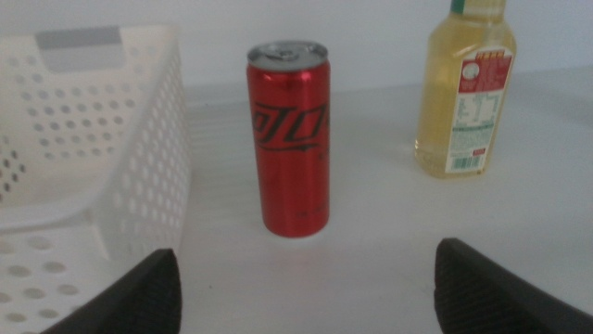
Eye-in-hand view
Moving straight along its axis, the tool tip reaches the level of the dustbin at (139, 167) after eleven centimetres.
